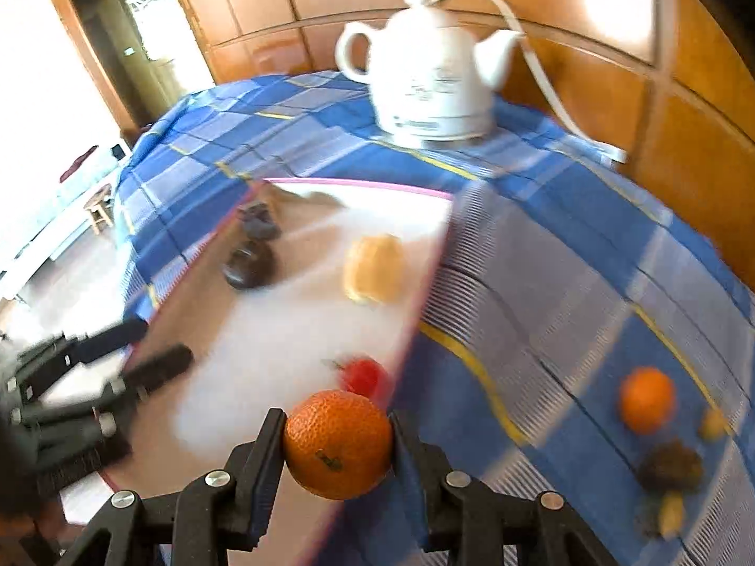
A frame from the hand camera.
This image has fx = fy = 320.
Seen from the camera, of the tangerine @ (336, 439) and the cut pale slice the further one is the cut pale slice.
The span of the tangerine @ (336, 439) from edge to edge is 36 mm.
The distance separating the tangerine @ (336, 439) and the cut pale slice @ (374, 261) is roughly 141 mm.
